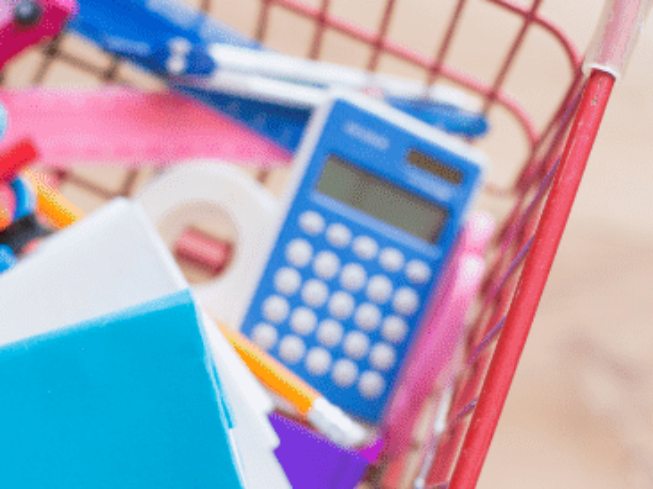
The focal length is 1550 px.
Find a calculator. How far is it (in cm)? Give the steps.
Location: (359, 247)
Edge pixels: (320, 389), (398, 111)
Span in the image = √((398 - 320)² + (389 - 111)²) = 289 px
True span ≈ 10.7 cm
Depth = focal length × true span / span in the image = 1550 × 10.7 / 289 = 57.4 cm
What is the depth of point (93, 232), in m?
0.513
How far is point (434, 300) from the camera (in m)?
0.578
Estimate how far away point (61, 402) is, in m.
0.467
